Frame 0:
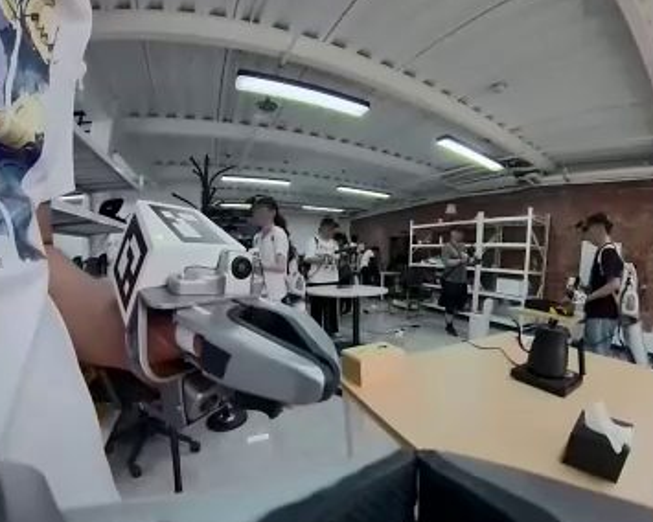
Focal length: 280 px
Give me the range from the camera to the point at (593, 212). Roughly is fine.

2.8 m

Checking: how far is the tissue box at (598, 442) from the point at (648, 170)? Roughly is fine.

4.1 m

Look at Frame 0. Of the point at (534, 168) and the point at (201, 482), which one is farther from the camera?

The point at (534, 168)

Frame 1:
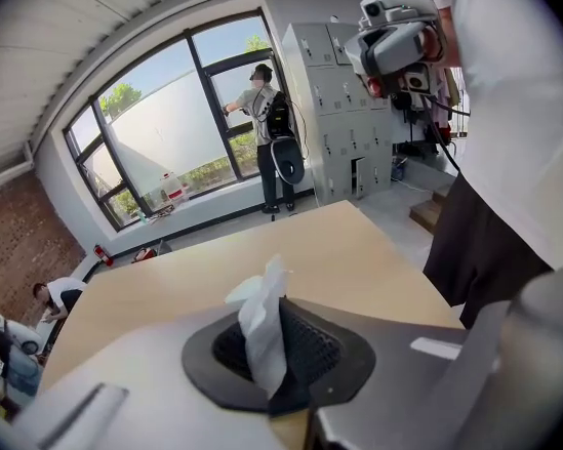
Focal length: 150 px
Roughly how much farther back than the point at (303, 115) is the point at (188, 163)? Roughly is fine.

0.4 m

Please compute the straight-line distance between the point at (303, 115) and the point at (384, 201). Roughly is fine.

1.3 m

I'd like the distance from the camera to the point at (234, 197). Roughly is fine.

1.9 m

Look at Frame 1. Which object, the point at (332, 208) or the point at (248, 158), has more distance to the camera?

The point at (248, 158)

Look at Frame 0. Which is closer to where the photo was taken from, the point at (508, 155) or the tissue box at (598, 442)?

The tissue box at (598, 442)

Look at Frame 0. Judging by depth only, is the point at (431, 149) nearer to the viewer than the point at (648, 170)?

No

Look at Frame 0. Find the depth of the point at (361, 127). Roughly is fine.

3.7 m

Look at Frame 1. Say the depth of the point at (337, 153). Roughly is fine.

1.4 m

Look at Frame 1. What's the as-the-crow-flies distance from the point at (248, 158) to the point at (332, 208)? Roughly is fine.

1.9 m

